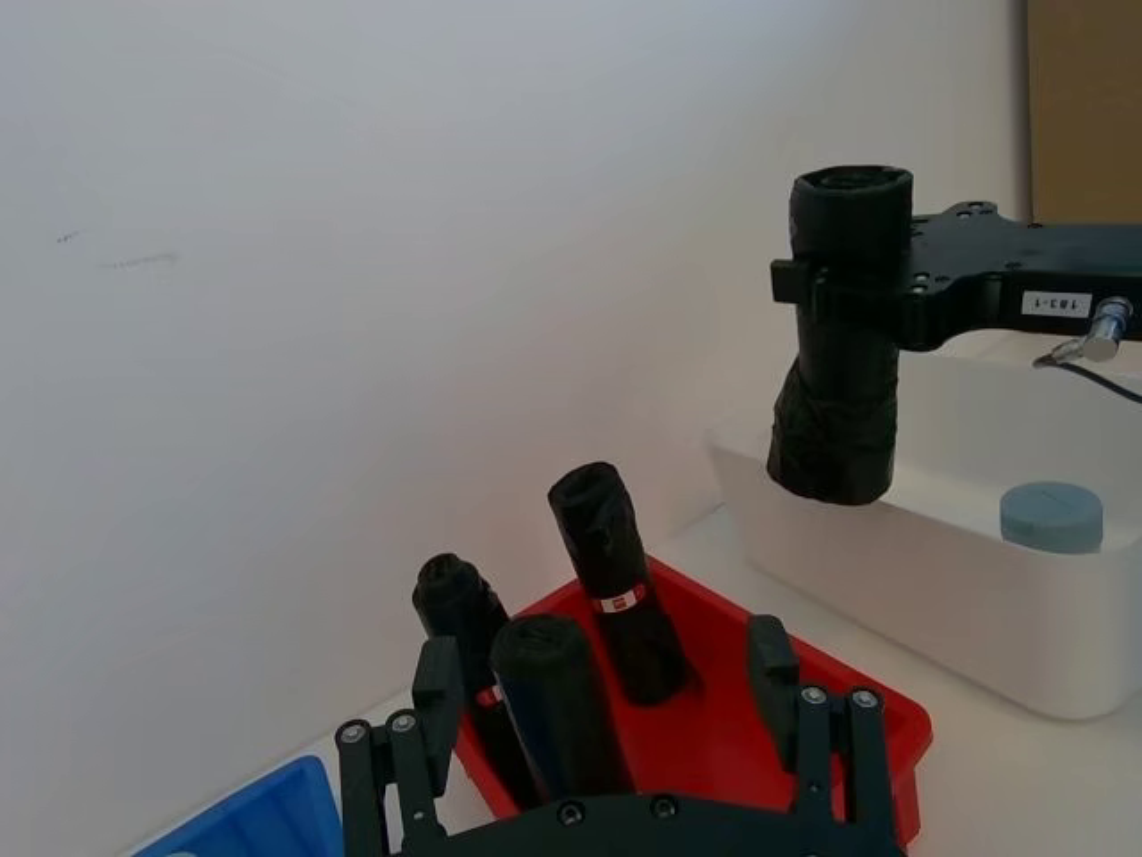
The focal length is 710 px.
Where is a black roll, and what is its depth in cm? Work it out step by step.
Location: (545, 665)
Opposite edges: (516, 726), (606, 693)
Size in the image = sqrt((606 - 516)^2 + (726 - 693)^2) = 96 px
True size ≈ 3.9 cm
Distance from the camera = focal length * true size / size in the image = 710 * 3.9 / 96 = 28.8 cm
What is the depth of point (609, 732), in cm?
29.4
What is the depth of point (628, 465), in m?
0.606
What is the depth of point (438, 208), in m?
0.493
